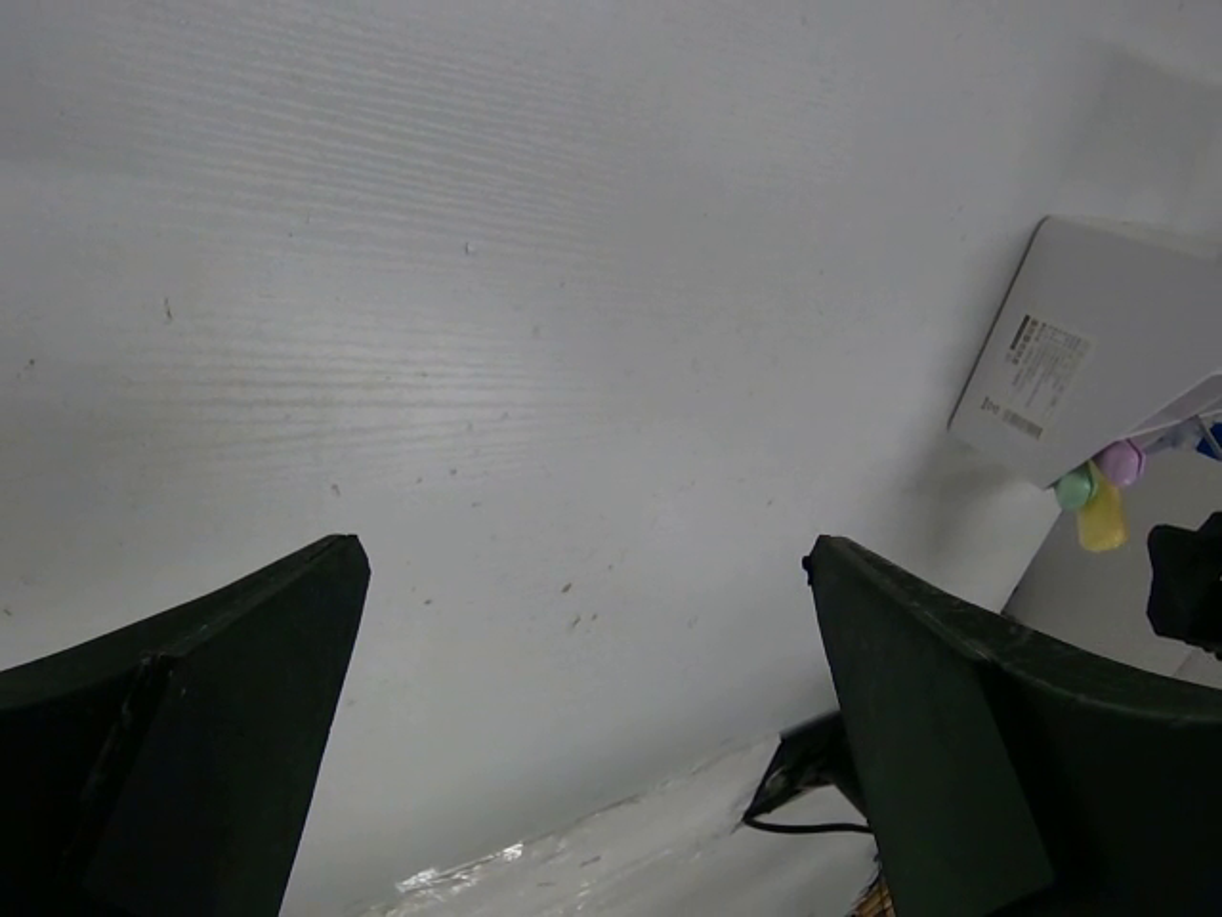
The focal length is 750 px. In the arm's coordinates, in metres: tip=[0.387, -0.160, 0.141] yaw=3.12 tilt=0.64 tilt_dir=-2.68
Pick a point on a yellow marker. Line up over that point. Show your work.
Yellow marker: pixel (1100, 520)
Spot straight below the gripper: (380, 332)
Gap right in the image ≈ 0.355 m
Gap up in the image ≈ -0.170 m
Image right, in the arm's axes = (cos(yaw), sin(yaw)) = (cos(3.12), sin(3.12)) = (-1.000, 0.022)
Image up, in the arm's axes = (-sin(yaw), cos(yaw)) = (-0.022, -1.000)
Move = gap right * image right + gap up * image up = 0.355 * (-1.000, 0.022) + (-0.170) * (-0.022, -1.000) = (-0.351, 0.178) m
Target = tip + move = (0.387, -0.160) + (-0.351, 0.178) = (0.036, 0.018) m
Length of the move = sqrt((-0.351)^2 + 0.178^2) = 0.394 m
Lined up already (within 0.02 m)? 0.394 >= 0.02, so no
